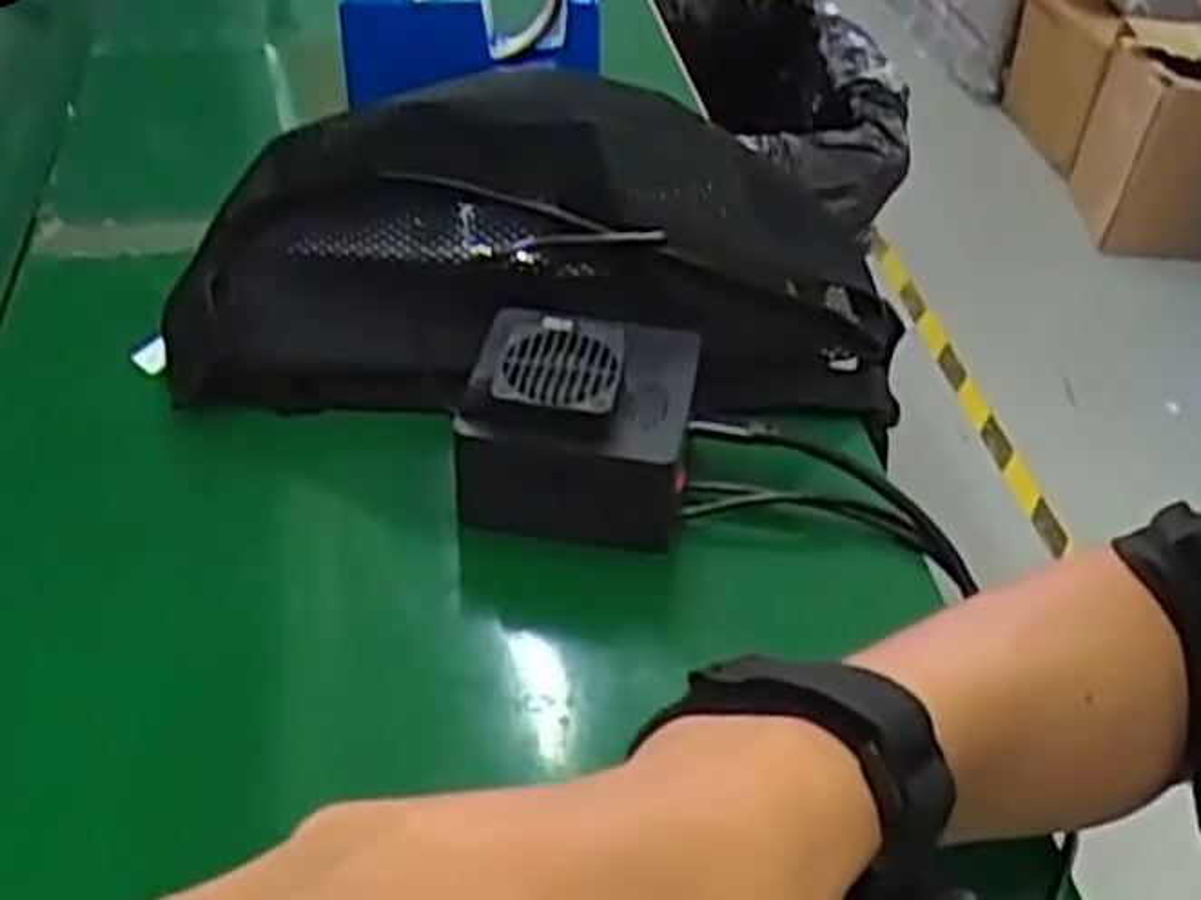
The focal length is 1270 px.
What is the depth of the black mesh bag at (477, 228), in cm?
52.0
